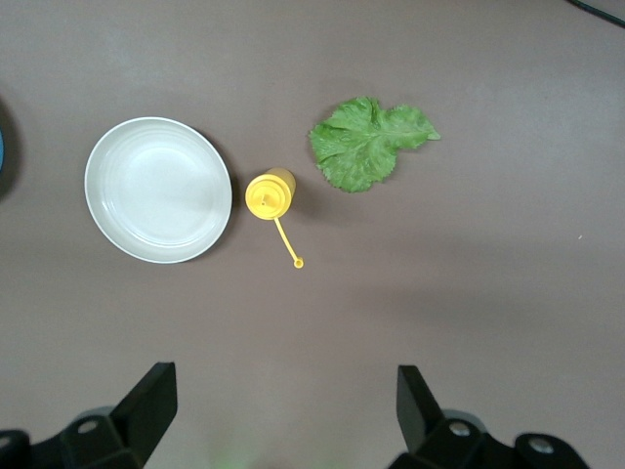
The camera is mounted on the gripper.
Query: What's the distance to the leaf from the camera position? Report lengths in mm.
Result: 507
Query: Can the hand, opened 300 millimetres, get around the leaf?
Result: yes
